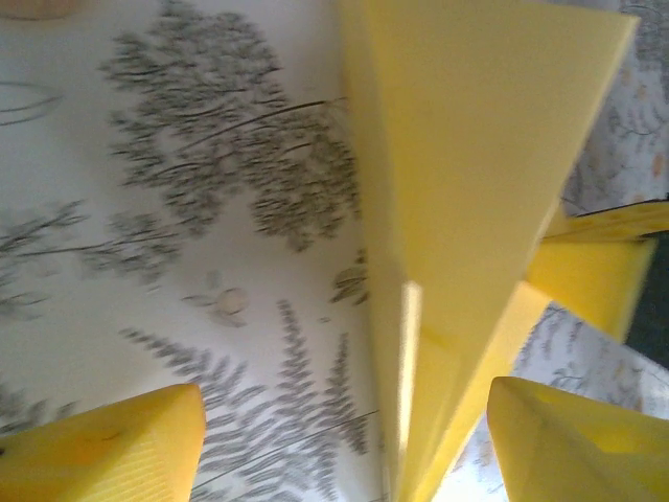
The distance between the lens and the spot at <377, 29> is 131 millimeters.
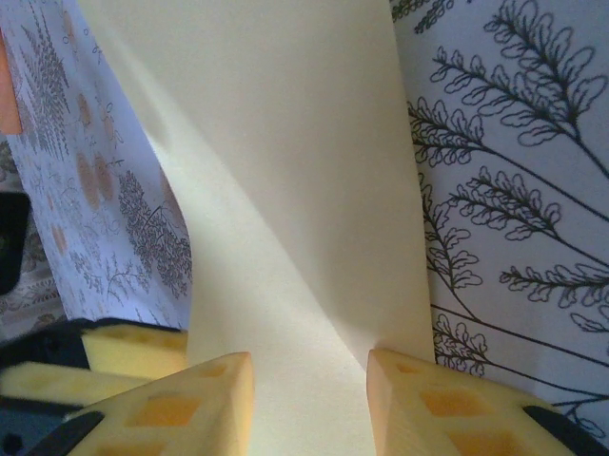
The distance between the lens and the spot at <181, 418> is 63 millimeters.
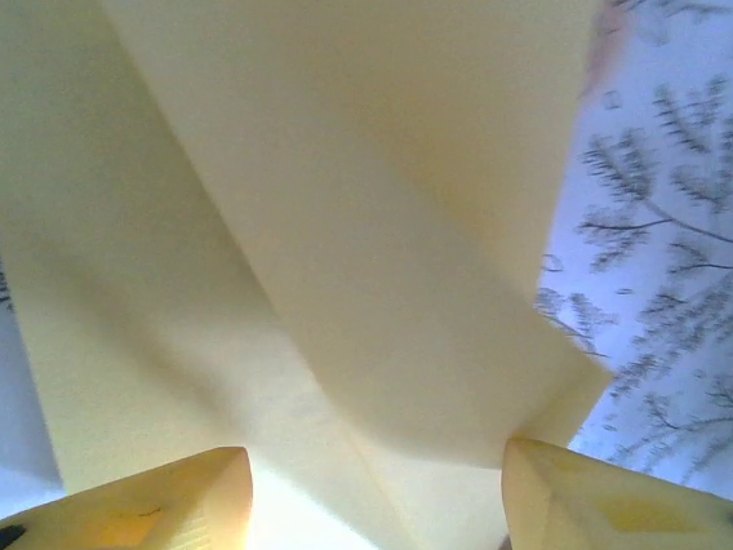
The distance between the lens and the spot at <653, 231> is 126 millimeters.
